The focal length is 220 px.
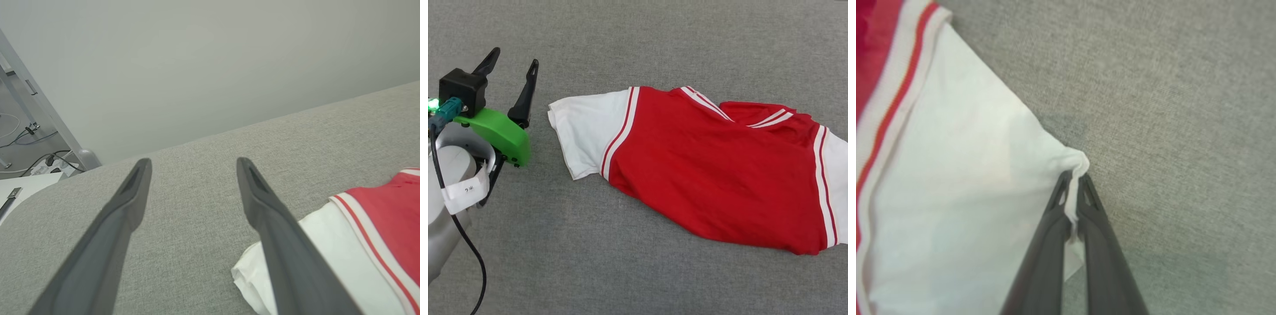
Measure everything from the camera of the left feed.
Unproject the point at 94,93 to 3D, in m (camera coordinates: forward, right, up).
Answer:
(0.461, -0.267, 0.148)

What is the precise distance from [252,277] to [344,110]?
0.306 m

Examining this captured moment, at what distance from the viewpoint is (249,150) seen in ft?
0.984

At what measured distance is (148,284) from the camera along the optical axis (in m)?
0.186

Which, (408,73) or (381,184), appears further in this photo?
(408,73)

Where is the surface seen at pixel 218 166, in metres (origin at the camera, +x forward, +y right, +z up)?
(0.284, 0.011, -0.011)

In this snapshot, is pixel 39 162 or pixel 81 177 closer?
pixel 81 177

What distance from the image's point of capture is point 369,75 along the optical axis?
1.936ft

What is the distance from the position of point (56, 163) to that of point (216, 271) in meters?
0.992

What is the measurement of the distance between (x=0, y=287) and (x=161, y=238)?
0.190m

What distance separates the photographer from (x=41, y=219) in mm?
263

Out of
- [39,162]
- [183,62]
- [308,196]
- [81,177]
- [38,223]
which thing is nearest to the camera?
[308,196]

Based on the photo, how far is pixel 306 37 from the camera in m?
0.484

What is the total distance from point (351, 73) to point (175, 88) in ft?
1.498

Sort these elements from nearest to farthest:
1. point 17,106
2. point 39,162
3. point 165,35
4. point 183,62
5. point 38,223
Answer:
point 38,223, point 165,35, point 183,62, point 39,162, point 17,106

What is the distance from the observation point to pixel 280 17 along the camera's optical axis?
0.443m

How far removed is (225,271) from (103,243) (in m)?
0.153

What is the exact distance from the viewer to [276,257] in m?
0.068

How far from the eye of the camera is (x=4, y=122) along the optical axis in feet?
4.412

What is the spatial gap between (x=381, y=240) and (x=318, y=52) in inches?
18.28

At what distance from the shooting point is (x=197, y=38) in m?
0.432

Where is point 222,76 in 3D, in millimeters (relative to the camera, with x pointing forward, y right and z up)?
(503, 30, 192)

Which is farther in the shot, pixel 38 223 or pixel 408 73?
pixel 408 73
